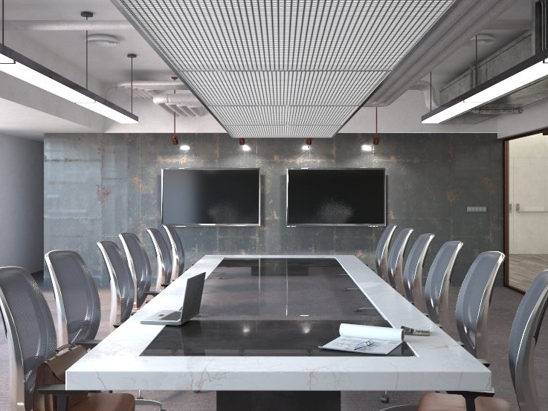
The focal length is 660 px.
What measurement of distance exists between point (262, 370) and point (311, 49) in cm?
168

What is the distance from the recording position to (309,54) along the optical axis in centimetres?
364

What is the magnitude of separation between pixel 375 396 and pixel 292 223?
5.88 metres

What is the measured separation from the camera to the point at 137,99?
35.7ft

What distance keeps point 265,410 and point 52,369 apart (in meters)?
1.06

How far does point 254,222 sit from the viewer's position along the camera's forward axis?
10.8 metres

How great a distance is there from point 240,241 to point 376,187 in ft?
7.90

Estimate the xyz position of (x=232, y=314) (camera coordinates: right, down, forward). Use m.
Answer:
(-0.27, 0.72, 4.34)

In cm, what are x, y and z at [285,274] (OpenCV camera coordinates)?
(12, 67, 646)

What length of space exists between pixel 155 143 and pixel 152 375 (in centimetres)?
826

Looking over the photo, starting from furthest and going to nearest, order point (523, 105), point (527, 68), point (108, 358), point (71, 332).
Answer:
1. point (523, 105)
2. point (527, 68)
3. point (71, 332)
4. point (108, 358)

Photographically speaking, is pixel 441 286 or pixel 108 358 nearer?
pixel 108 358

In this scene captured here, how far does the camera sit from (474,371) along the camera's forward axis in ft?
9.66

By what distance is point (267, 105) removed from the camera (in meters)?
5.64

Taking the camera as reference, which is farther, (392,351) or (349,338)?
(349,338)

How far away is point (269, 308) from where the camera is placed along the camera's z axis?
4.59 metres

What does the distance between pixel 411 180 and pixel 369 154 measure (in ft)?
2.66

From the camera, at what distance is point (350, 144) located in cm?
1087

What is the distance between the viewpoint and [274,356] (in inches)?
128

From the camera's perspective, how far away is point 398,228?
10.9 meters

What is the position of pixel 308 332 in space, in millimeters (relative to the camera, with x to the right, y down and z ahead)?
(200, 726, 3785)

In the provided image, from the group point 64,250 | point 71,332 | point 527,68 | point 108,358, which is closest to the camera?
point 108,358

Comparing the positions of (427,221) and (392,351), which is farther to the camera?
(427,221)
